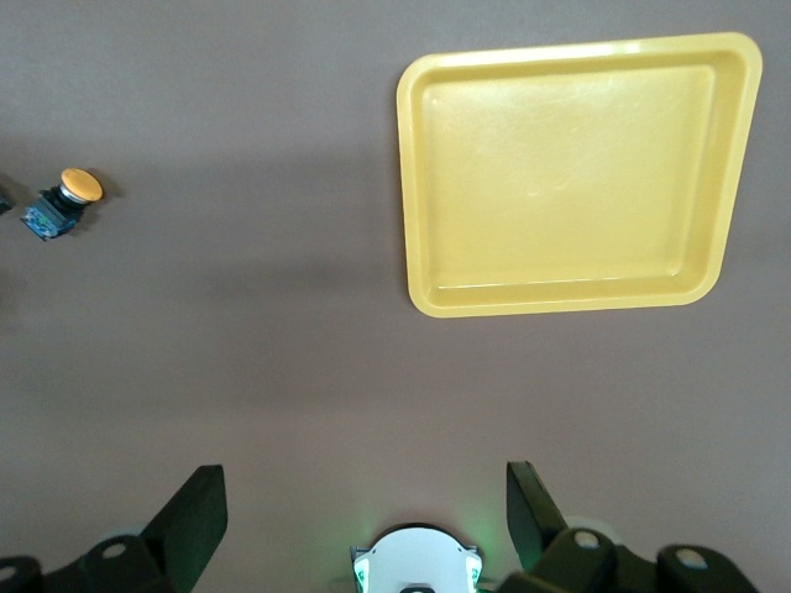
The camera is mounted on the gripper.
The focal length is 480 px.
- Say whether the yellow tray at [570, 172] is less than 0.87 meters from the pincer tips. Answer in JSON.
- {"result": true}
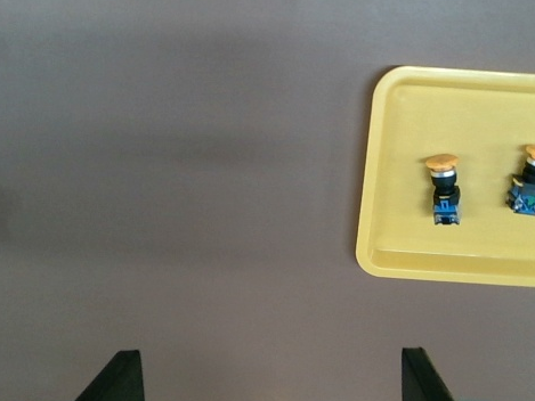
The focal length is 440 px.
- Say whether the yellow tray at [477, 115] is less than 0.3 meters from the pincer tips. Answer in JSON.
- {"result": false}
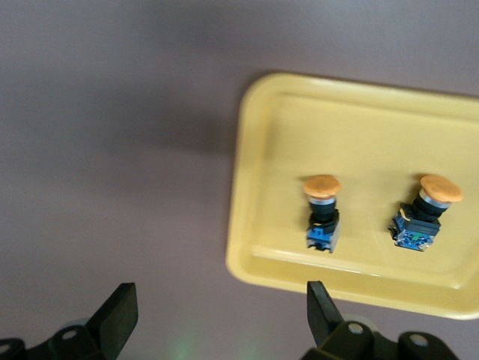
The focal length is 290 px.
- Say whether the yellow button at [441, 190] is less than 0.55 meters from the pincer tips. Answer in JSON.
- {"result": true}
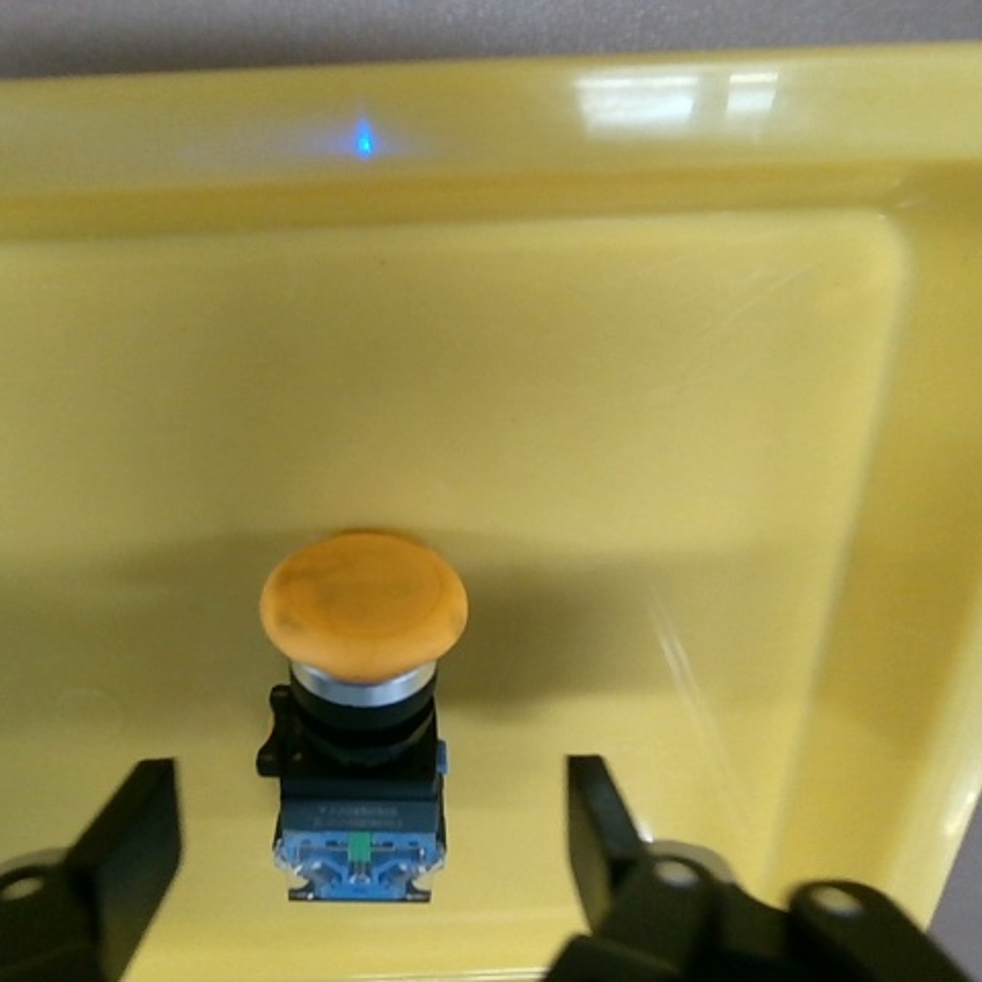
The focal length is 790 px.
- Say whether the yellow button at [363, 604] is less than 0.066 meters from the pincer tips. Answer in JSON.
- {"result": true}
